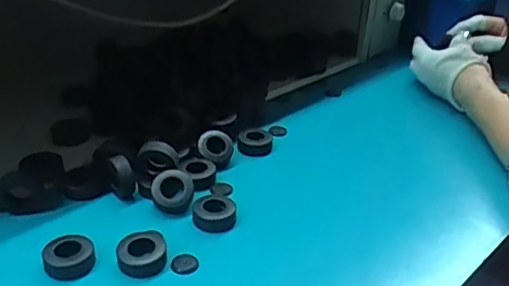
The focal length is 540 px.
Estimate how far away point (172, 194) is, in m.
0.482
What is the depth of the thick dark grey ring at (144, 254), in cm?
42.2
